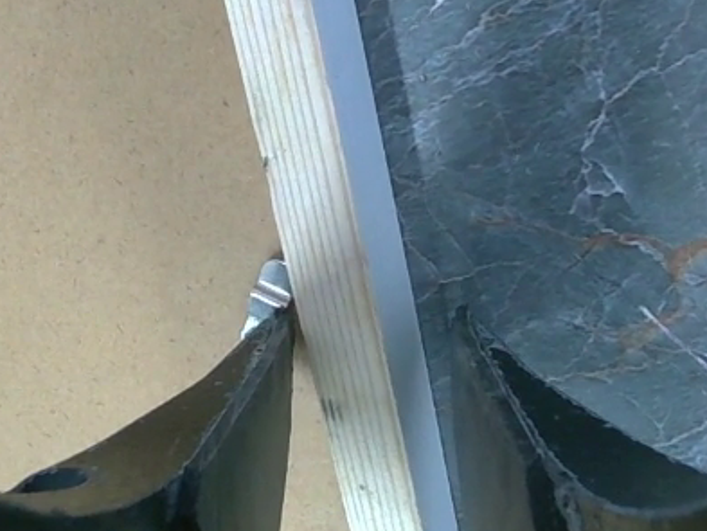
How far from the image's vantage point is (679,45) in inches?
4.87

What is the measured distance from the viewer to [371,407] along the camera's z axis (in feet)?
0.465

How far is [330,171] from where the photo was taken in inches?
5.13

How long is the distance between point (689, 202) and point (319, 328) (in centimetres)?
6.8

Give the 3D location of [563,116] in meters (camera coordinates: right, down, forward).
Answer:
(0.037, -0.026, 0.133)

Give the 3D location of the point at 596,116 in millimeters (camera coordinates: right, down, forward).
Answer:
(42, -26, 132)

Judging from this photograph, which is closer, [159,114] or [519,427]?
[519,427]

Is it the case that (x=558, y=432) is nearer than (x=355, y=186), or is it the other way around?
(x=558, y=432)

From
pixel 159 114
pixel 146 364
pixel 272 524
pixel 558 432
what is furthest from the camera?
pixel 146 364

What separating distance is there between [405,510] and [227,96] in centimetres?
8.3

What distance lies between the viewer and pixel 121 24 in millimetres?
145

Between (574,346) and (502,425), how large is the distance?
0.062 metres

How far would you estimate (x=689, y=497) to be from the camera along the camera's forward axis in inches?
2.67

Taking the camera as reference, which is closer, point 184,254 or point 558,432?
point 558,432

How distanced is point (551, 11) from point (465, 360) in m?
0.060

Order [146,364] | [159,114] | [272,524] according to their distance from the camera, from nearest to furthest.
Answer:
[272,524]
[159,114]
[146,364]

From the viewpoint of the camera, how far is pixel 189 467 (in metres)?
0.078

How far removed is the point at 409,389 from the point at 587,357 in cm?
3.5

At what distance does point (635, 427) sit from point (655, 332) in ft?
0.067

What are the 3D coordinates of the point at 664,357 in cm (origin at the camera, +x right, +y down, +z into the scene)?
(5.8, 1.7, 14.2)

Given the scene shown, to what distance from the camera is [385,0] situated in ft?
0.448

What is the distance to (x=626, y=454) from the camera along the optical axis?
3.18 inches

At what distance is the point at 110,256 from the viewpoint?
0.535 feet
